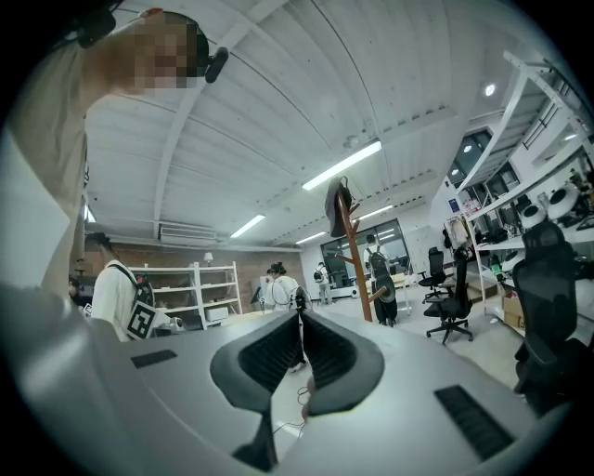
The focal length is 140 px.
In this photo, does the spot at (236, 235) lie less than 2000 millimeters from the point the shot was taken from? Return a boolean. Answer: False
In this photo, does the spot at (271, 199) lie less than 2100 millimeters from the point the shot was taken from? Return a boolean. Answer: False
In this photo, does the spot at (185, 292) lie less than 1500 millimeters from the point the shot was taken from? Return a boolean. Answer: False
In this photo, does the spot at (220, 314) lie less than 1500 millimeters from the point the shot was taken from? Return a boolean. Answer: False
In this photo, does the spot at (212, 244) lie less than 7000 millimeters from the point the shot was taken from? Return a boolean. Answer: True
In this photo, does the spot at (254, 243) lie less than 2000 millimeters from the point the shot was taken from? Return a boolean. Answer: False
